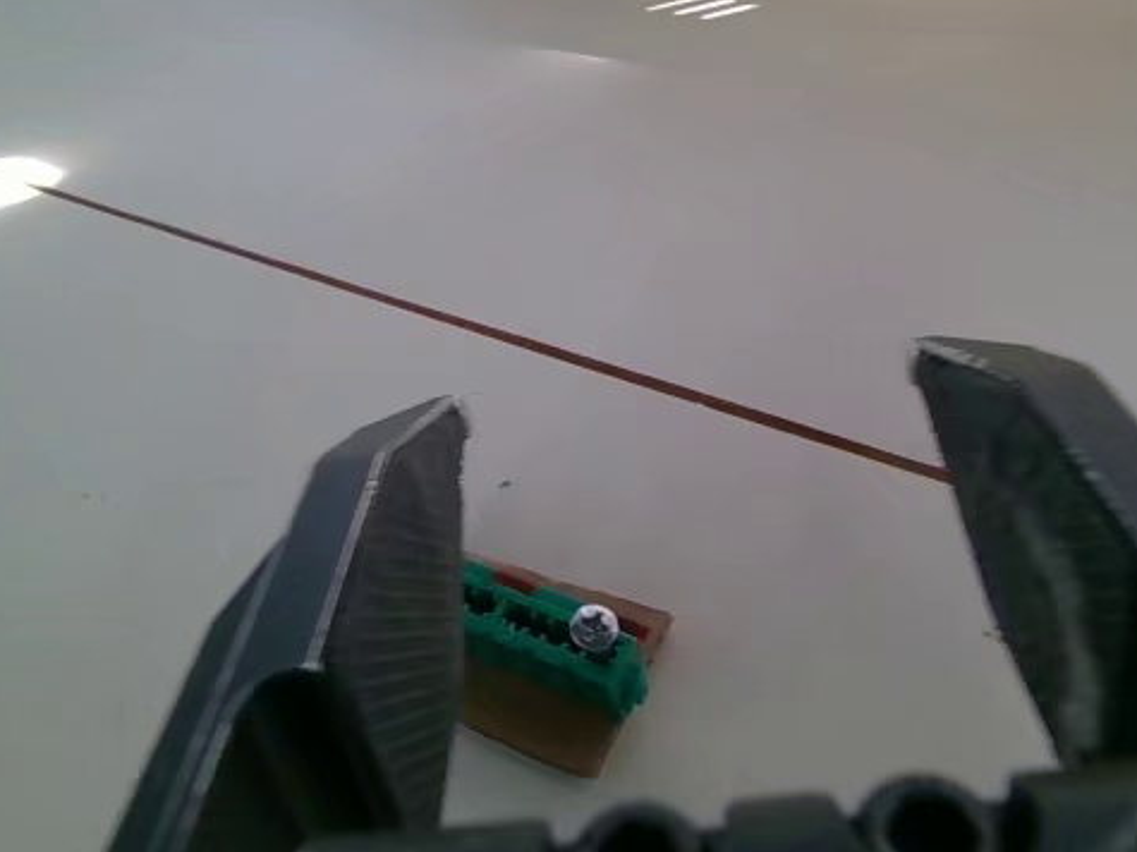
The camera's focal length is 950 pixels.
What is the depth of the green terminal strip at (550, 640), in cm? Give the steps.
Actual span ≈ 1.4 cm
Edges: (535, 678), (569, 596)
Span in the image = sqrt((569 - 535)^2 + (678 - 596)^2) = 89 px
Depth = focal length * actual span / span in the image = 950 * 1.4 / 89 = 14.9 cm
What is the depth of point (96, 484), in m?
0.186
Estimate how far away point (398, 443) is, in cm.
8.4
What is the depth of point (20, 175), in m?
0.268
